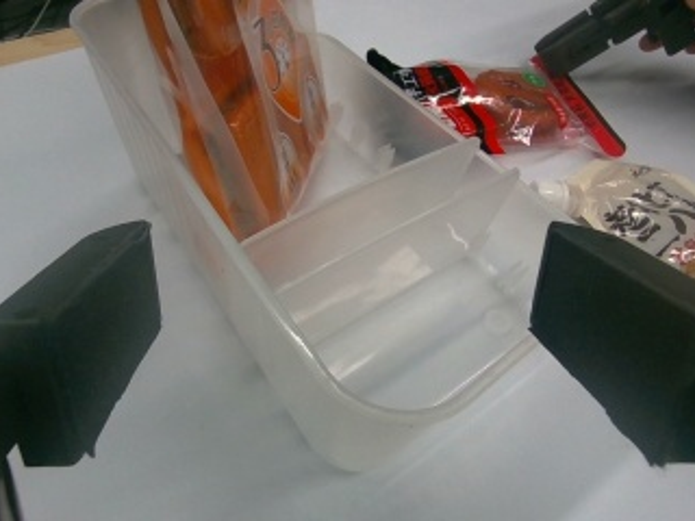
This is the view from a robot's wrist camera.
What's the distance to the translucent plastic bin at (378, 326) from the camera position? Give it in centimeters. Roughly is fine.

The camera is 22 centimeters from the translucent plastic bin at (378, 326).

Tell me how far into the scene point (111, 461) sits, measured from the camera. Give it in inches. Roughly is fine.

7 inches from the camera.

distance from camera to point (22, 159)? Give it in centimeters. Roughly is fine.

Point (22, 159) sits about 27 centimeters away.

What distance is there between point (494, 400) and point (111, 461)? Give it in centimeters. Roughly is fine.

I'd say 16 centimeters.

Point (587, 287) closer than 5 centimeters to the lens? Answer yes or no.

No.

